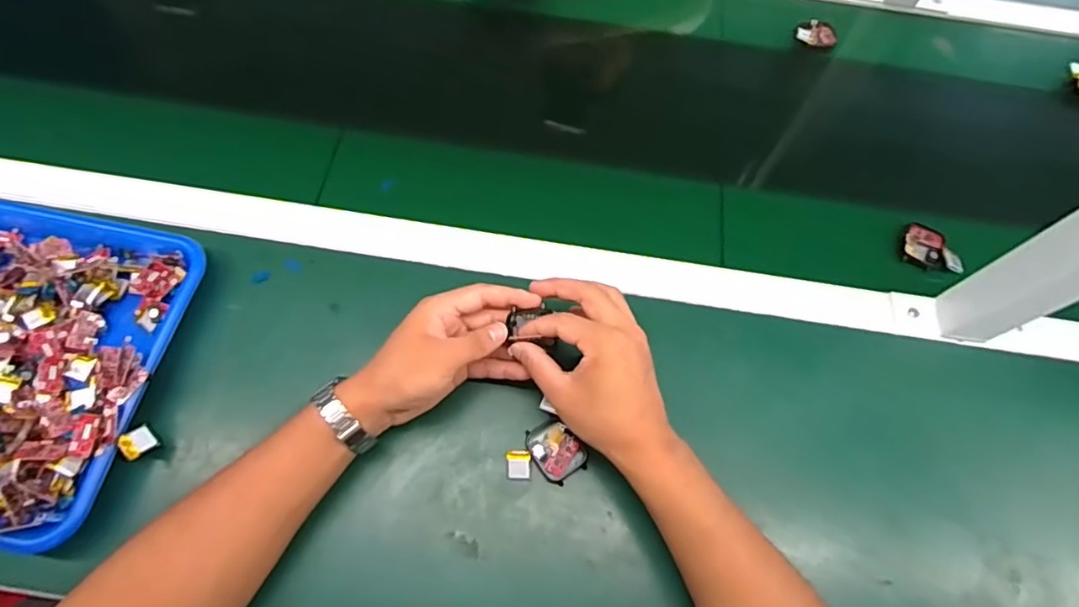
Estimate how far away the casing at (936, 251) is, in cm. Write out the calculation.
Opposite edges: (900, 242), (964, 267)
Real size: about 6.6 cm
Apparent size = sqrt((964 - 900)^2 + (267 - 242)^2) = 69 px
Focal length: about 560 px
Distance from the camera = focal length * real size / apparent size = 560 * 6.6 / 69 = 53.6 cm
